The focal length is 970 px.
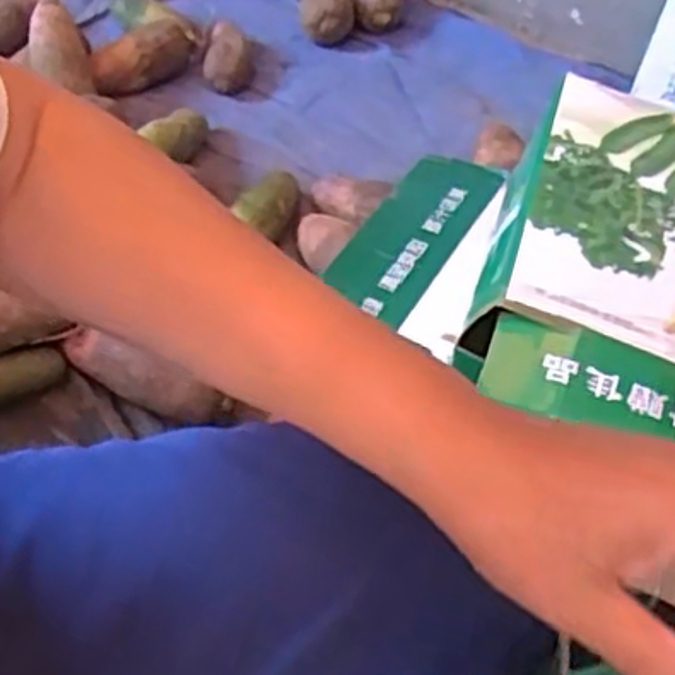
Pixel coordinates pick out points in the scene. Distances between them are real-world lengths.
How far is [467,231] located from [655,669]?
0.649m

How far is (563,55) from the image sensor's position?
1377 mm

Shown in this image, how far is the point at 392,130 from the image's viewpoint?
4.101 feet

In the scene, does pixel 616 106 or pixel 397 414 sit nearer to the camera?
pixel 397 414

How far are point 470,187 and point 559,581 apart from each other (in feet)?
2.291

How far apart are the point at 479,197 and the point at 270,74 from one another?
467 mm

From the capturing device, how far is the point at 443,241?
3.036ft

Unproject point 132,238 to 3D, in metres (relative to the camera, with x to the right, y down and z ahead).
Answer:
(-0.076, -0.037, 0.354)

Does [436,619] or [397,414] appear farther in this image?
[436,619]

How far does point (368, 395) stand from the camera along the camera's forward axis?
333 mm

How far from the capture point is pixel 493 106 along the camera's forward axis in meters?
1.246

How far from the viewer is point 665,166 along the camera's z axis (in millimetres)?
754

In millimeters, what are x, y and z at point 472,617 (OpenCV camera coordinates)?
(57, 119, 426)

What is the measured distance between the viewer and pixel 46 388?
0.962 m

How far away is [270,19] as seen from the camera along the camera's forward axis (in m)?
1.402

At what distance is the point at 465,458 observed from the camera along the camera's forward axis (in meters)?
0.325

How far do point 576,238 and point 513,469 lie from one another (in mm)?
422

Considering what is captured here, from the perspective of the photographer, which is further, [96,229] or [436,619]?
[436,619]

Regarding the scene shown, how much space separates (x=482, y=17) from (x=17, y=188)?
1.197 m

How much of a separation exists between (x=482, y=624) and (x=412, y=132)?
0.909 meters

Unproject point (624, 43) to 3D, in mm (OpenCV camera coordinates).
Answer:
(379, -391, 1321)

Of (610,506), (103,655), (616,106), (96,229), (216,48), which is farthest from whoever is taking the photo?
(216,48)

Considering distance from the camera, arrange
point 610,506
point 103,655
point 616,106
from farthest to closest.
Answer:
point 616,106 → point 103,655 → point 610,506
